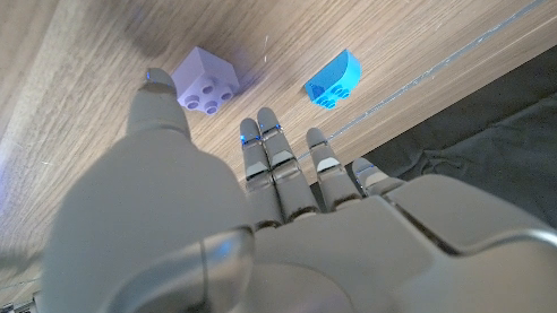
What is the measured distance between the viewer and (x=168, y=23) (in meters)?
0.13

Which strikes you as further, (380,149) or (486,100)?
(380,149)

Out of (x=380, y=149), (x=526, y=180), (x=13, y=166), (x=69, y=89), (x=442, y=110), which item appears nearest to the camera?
(x=69, y=89)

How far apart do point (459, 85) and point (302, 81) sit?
1.169 ft

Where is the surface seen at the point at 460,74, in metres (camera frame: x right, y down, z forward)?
(0.277, -0.116, 0.392)

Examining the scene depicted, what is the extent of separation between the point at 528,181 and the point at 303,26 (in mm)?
535

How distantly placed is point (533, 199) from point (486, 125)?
0.14 metres

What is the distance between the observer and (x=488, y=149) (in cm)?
50.0

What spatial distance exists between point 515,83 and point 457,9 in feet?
1.23

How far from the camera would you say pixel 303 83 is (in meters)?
0.24

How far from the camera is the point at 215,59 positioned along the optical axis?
0.16 metres

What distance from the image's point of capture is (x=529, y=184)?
1.535ft

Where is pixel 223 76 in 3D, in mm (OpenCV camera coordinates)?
(-36, -48, 160)

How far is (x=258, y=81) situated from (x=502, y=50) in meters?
0.39

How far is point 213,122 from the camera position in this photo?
0.24 meters

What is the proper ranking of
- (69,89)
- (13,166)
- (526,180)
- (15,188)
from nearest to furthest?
(69,89), (13,166), (15,188), (526,180)

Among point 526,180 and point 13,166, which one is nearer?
point 13,166

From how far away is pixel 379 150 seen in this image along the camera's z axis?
0.61 m

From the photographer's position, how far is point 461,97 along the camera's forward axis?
20.32 inches

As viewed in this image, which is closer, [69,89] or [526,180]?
[69,89]

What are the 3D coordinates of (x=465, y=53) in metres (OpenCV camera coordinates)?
(0.241, -0.122, 0.331)

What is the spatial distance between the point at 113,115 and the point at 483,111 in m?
0.62

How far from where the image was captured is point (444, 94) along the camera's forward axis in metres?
0.45
